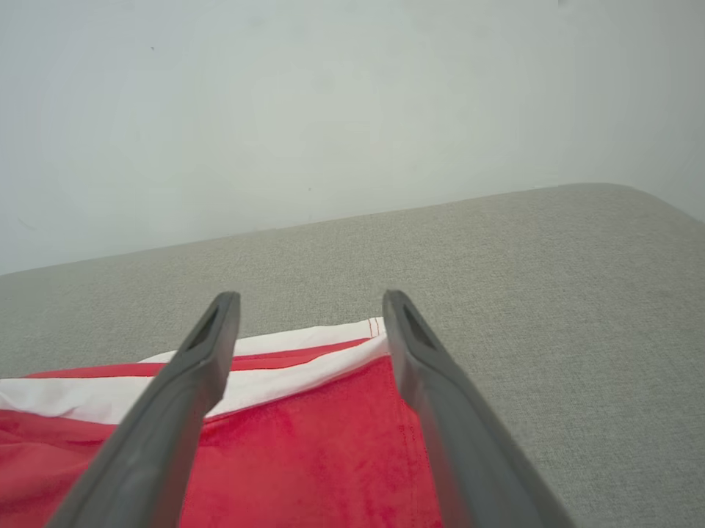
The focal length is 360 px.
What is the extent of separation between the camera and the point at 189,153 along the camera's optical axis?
0.559 m

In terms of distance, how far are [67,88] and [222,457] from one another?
0.607m

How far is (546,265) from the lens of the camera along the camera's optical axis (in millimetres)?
319

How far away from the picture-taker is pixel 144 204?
604 mm

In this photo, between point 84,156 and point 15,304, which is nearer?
point 15,304

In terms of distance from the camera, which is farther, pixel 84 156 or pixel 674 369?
pixel 84 156

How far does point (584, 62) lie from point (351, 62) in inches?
12.63

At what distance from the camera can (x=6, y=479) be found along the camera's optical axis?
16.5 cm

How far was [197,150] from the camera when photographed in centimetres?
55.6

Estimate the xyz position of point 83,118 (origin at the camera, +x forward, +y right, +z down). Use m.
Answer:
(0.524, -0.425, -0.232)

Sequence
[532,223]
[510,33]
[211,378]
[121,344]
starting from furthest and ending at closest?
[510,33], [532,223], [121,344], [211,378]

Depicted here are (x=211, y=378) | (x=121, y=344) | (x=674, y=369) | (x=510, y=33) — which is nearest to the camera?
(x=211, y=378)

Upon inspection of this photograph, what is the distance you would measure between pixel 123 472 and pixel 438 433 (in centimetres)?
5.5

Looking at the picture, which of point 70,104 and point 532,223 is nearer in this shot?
point 532,223

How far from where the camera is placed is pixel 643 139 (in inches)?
22.20

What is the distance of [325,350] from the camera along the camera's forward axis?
251 mm

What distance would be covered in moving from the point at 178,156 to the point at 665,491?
0.646 metres

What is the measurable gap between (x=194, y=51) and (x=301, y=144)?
19.6 centimetres

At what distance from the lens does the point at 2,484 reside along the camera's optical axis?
0.162 metres

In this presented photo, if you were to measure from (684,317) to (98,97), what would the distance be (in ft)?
2.392

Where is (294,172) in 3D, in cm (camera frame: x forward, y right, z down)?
(57.9, -9.5, -15.0)

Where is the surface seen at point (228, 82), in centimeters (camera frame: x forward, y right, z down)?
(50.5, -18.0, -26.6)

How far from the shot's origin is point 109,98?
20.08 inches
